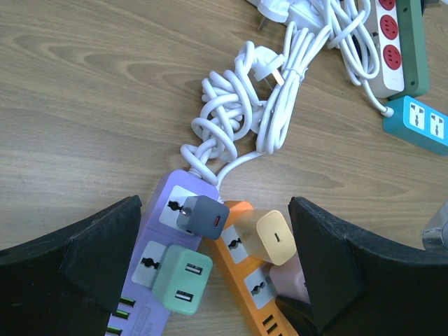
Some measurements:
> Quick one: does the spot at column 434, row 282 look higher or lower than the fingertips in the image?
The spot at column 434, row 282 is lower in the image.
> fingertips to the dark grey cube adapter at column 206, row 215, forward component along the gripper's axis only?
Roughly 2.0 cm.
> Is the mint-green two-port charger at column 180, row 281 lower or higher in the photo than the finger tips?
The mint-green two-port charger at column 180, row 281 is lower in the photo.
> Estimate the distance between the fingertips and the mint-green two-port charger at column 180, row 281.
Around 7.4 cm, I'd say.
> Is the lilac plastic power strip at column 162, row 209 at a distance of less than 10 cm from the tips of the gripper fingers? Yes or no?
Yes
